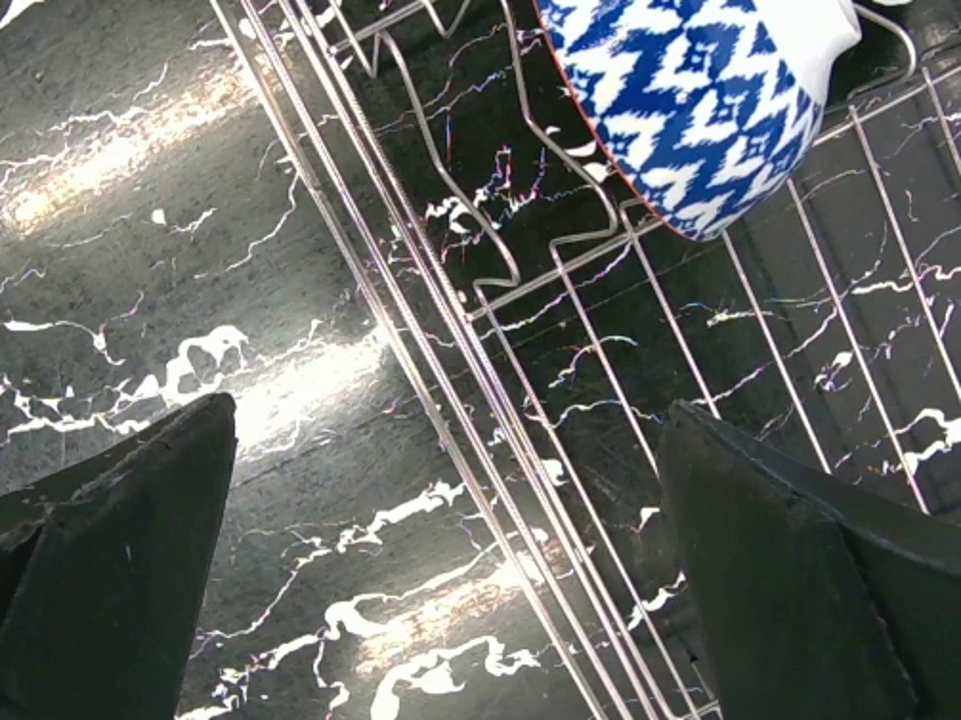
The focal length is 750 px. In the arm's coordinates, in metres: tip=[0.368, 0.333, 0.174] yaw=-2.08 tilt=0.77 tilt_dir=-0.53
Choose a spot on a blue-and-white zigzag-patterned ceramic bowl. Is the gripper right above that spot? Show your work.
Blue-and-white zigzag-patterned ceramic bowl: pixel (694, 2)
Spot straight below the gripper: (435, 329)
Offset right in the image ~ 0.061 m
Offset up in the image ~ 0.090 m
Image right, in the arm's axes = (cos(yaw), sin(yaw)) = (cos(-2.08), sin(-2.08)) = (-0.487, -0.873)
Image up, in the arm's axes = (-sin(yaw), cos(yaw)) = (0.873, -0.487)
Move = offset right * image right + offset up * image up = 0.061 * (-0.487, -0.873) + 0.090 * (0.873, -0.487) = (0.049, -0.097) m
New position = tip + move = (0.368, 0.333) + (0.049, -0.097) = (0.417, 0.236) m
Length of the move = sqrt(0.049**2 + (-0.097)**2) = 0.109 m
Lined up (within 0.02 m)? 0.109 >= 0.02, so no
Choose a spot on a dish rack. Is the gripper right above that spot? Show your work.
Dish rack: pixel (358, 31)
Spot straight below the gripper: (435, 329)
Offset right in the image ~ -0.029 m
Offset up in the image ~ 0.117 m
Image right, in the arm's axes = (cos(yaw), sin(yaw)) = (cos(-2.08), sin(-2.08)) = (-0.487, -0.873)
Image up, in the arm's axes = (-sin(yaw), cos(yaw)) = (0.873, -0.487)
Move = offset right * image right + offset up * image up = -0.029 * (-0.487, -0.873) + 0.117 * (0.873, -0.487) = (0.116, -0.032) m
New position = tip + move = (0.368, 0.333) + (0.116, -0.032) = (0.484, 0.301) m
Length of the move = sqrt(0.116**2 + (-0.032)**2) = 0.120 m
Lined up (within 0.02 m)? 0.120 >= 0.02, so no
